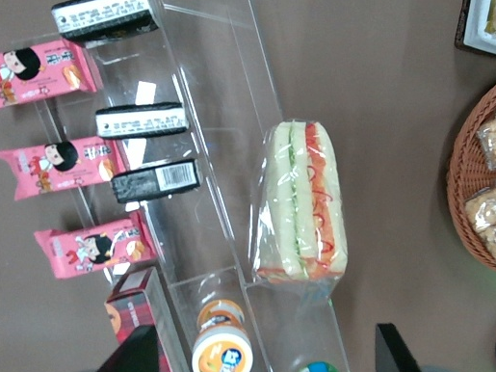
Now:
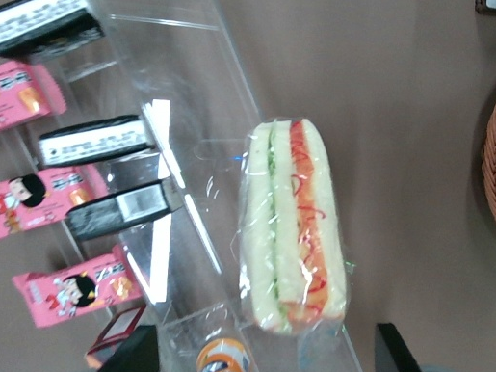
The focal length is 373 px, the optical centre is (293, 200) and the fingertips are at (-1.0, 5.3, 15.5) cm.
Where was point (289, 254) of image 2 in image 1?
[307, 224]
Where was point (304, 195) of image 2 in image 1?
[317, 182]
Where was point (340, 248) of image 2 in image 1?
[343, 224]
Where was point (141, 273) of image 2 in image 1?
[156, 238]
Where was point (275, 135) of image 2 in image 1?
[294, 133]
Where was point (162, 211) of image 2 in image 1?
[192, 185]
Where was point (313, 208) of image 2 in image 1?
[324, 193]
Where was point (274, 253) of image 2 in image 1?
[295, 223]
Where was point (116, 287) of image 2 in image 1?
[129, 249]
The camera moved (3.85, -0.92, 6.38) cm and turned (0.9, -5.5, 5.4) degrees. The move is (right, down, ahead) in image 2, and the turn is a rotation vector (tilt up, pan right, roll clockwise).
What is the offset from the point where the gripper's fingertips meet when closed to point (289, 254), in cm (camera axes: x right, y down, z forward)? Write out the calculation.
Match in image 1: (307, 224)
Lens distortion: small
With the camera's turn undone = (307, 224) rotated by (-0.9, 5.5, -5.4) degrees = (346, 227)
Disparity in x = 346 - 289 = 57 px
Pixels from centre = 346 - 293 = 53 px
Depth = (focal length × move right - pixels from centre × move ahead) / disparity = (373 × 3.85 - 53 × 6.38) / 57 = (1436.05 - 338.14) / 57 = 1097.91 / 57 = 19.3 cm
Right of the camera = (x - centre x) × depth / focal length = (289 - 293) × 19.3 / 373 = -0.2 cm
Down from the camera = (y - centre y) × depth / focal length = (254 - 200) × 19.3 / 373 = 2.8 cm
Offset = (right, down, depth) - fingertips = (-0.2, 2.8, 19.3) - (-1.0, 5.3, 15.5) = (0.8, -2.5, 3.8) cm
Would closing now pinch that exact spot? no
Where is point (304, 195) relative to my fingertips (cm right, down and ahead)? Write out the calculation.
Match in image 1: (317, 182)
Lens distortion: small
With the camera's turn undone = (317, 182) rotated by (-0.9, 5.5, -5.4) degrees = (352, 184)
Disparity in x = 352 - 304 = 48 px
Pixels from centre = 352 - 293 = 59 px
Depth = (focal length × move right - pixels from centre × move ahead) / disparity = (373 × 3.85 - 59 × 6.38) / 48 = (1436.05 - 376.42) / 48 = 1059.63 / 48 = 22.1 cm
Right of the camera = (x - centre x) × depth / focal length = (304 - 293) × 22.1 / 373 = 0.7 cm
Down from the camera = (y - centre y) × depth / focal length = (195 - 200) × 22.1 / 373 = -0.3 cm
Offset = (right, down, depth) - fingertips = (0.7, -0.3, 22.1) - (-1.0, 5.3, 15.5) = (1.7, -5.6, 6.6) cm
Would closing now pinch that exact spot? no
